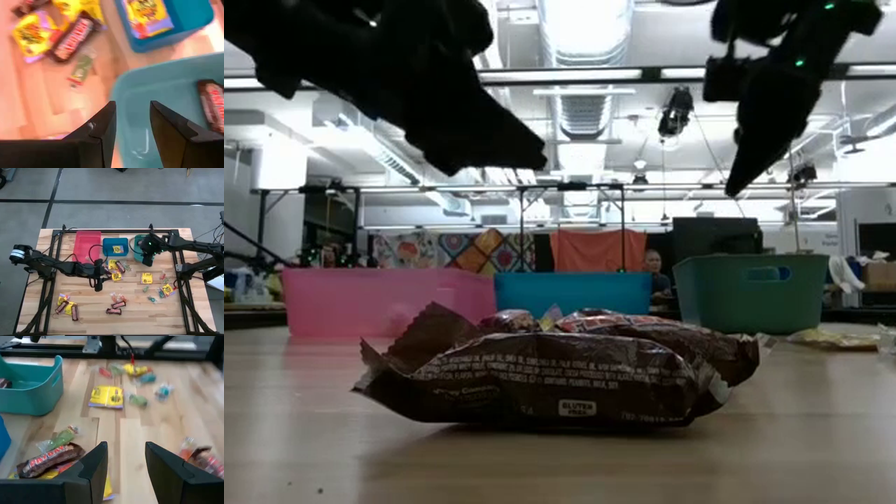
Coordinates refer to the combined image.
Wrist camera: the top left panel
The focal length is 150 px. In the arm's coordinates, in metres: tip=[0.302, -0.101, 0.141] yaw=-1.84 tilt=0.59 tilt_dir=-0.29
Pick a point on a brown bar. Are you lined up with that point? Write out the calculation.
Brown bar: at (216, 105)
Going straight down, the gripper lands at: (128, 114)
Offset right in the picture: about 0.136 m
Offset up in the picture: about 0.014 m
Picture right, in the arm's axes = (cos(yaw), sin(yaw)) = (cos(-1.84), sin(-1.84)) = (-0.266, -0.964)
Picture up, in the arm's axes = (-sin(yaw), cos(yaw)) = (0.964, -0.266)
Move = offset right * picture right + offset up * picture up = 0.136 * (-0.266, -0.964) + 0.014 * (0.964, -0.266) = (-0.023, -0.135) m
New position = tip + move = (0.302, -0.101) + (-0.023, -0.135) = (0.279, -0.236) m
Distance to move = sqrt((-0.023)^2 + (-0.135)^2) = 0.137 m
Lined up (within 0.02 m)? 0.137 >= 0.02, so no
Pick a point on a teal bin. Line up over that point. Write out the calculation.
Teal bin: at (184, 79)
Going straight down, the gripper lands at: (128, 114)
Offset right in the picture: about 0.096 m
Offset up in the picture: about 0.058 m
Picture right, in the arm's axes = (cos(yaw), sin(yaw)) = (cos(-1.84), sin(-1.84)) = (-0.266, -0.964)
Picture up, in the arm's axes = (-sin(yaw), cos(yaw)) = (0.964, -0.266)
Move = offset right * picture right + offset up * picture up = 0.096 * (-0.266, -0.964) + 0.058 * (0.964, -0.266) = (0.030, -0.108) m
New position = tip + move = (0.302, -0.101) + (0.030, -0.108) = (0.332, -0.209) m
Distance to move = sqrt(0.030^2 + (-0.108)^2) = 0.112 m
Already lined up (within 0.02 m)? 0.112 >= 0.02, so no
